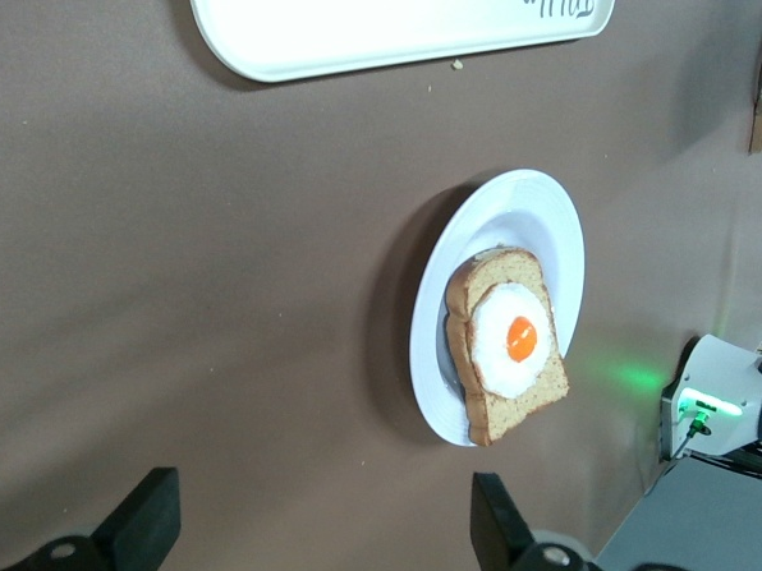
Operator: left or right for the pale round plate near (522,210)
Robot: right
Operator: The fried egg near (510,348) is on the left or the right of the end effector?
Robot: right
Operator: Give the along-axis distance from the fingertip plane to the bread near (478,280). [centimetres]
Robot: 21.2 cm
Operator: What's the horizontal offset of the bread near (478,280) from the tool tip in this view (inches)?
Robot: 4.0 in right
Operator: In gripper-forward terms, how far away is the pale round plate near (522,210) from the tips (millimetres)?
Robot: 223 mm
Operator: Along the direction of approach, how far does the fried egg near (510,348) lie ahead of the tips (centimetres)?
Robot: 21.4 cm
